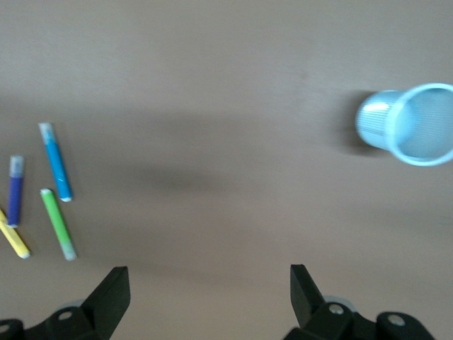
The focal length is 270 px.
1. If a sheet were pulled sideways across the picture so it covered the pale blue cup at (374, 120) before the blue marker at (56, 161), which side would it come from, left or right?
Right.
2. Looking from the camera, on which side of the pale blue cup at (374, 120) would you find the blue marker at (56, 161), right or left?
Left.
